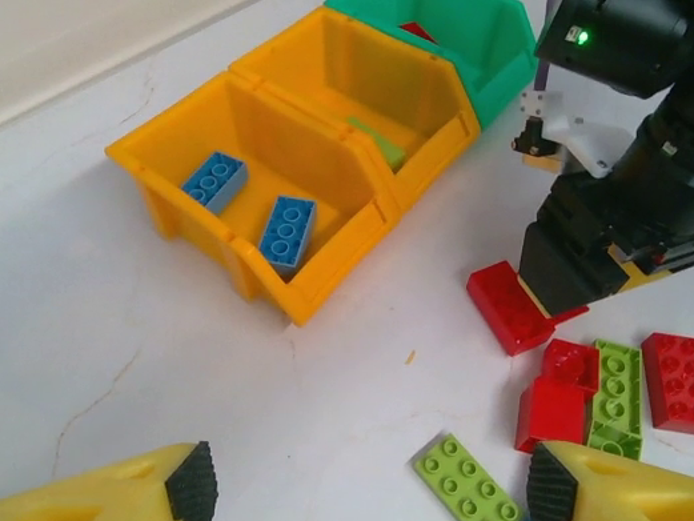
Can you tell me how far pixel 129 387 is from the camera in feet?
1.16

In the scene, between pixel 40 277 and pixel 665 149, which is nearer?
pixel 665 149

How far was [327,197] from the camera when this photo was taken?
433 millimetres

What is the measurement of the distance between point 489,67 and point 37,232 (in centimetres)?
44.8

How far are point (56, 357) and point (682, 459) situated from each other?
0.43 metres

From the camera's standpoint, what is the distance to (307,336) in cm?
37.7

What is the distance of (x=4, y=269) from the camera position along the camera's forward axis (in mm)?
407

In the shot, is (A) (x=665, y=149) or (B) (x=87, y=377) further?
(B) (x=87, y=377)

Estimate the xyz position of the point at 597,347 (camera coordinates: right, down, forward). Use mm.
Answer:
(175, 60, 358)

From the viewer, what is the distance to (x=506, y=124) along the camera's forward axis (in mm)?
506

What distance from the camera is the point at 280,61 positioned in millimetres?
457

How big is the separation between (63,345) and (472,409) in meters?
0.29

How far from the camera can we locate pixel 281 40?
44.8 centimetres

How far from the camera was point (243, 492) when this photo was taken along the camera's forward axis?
317 mm

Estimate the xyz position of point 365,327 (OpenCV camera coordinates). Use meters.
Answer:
(0.014, 0.049, 0.382)

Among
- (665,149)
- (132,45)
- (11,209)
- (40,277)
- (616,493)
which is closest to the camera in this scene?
(616,493)

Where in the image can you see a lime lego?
(380, 141)

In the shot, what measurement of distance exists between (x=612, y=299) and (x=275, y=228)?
26.5 cm
